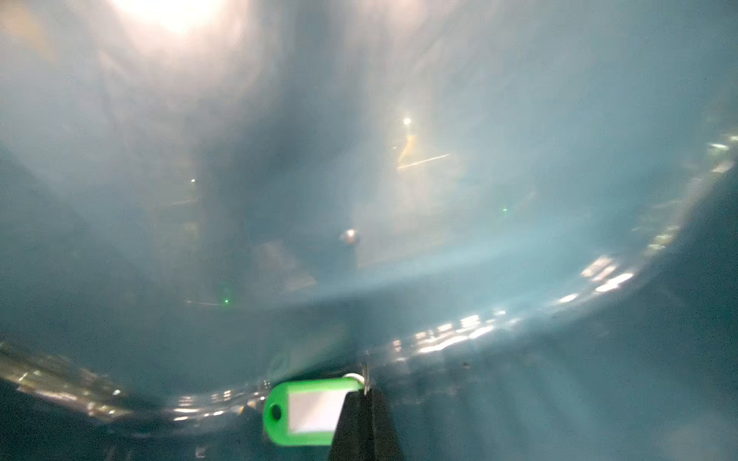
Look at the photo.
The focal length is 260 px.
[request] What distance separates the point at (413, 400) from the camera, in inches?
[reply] 4.5 inches
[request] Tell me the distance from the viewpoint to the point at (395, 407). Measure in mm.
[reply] 115 millimeters
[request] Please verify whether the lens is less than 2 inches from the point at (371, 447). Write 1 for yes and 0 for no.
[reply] 0
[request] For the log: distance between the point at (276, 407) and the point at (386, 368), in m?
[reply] 0.054 meters
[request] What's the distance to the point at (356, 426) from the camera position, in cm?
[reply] 7.5 centimeters
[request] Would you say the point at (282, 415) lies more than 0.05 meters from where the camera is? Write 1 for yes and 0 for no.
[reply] 1
